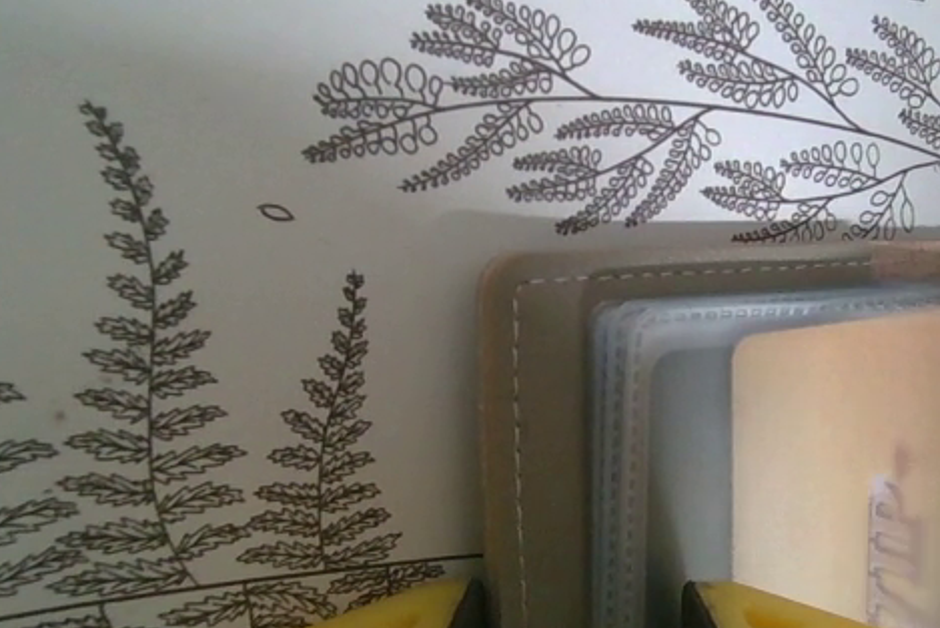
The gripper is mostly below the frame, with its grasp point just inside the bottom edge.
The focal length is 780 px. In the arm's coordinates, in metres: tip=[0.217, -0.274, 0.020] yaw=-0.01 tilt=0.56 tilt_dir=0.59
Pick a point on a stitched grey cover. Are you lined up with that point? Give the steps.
Stitched grey cover: at (540, 450)
Going straight down, the gripper lands at: (585, 616)
Offset right in the picture ≈ -0.006 m
Offset up in the picture ≈ 0.022 m
Picture right, in the arm's axes = (cos(yaw), sin(yaw)) = (cos(-0.01), sin(-0.01)) = (1.000, -0.010)
Picture up, in the arm's axes = (-sin(yaw), cos(yaw)) = (0.010, 1.000)
Move = offset right × picture right + offset up × picture up = -0.006 × (1.000, -0.010) + 0.022 × (0.010, 1.000) = (-0.006, 0.022) m
Goal = tip + move = (0.217, -0.274) + (-0.006, 0.022) = (0.211, -0.252) m
Distance to move = √((-0.006)² + 0.022²) = 0.023 m
Lined up (within 0.02 m)? 0.023 ≥ 0.02, so no
